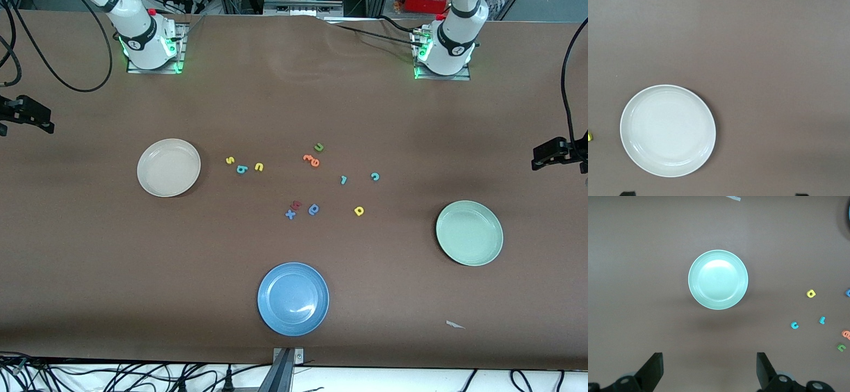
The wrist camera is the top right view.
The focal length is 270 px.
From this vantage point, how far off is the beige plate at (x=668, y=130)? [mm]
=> 576 mm.
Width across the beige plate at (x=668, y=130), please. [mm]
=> 200 mm.
